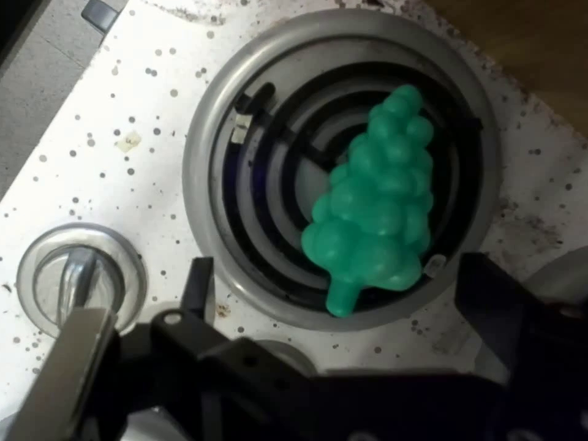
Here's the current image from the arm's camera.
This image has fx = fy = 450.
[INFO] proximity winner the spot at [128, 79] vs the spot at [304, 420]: The spot at [304, 420]
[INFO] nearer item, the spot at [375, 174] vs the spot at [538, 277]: The spot at [375, 174]
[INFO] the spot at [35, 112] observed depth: 70.1 cm
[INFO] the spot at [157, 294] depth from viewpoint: 20.2 cm
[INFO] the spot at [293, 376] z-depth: 8.7 cm
